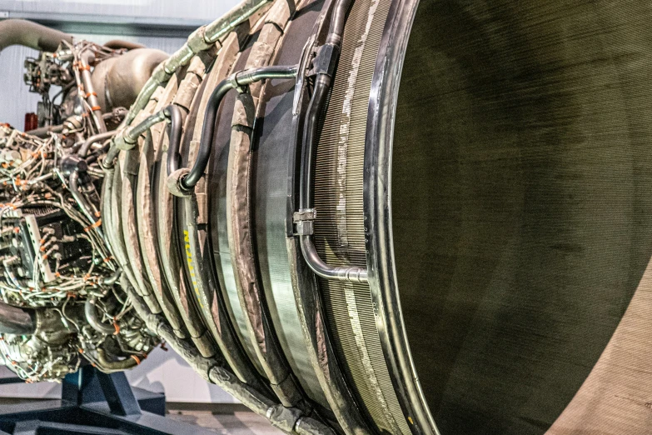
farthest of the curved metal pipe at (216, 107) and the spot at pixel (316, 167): curved metal pipe at (216, 107)
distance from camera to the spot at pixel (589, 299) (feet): 13
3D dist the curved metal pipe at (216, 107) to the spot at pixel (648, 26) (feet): 7
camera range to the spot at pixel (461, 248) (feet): 14
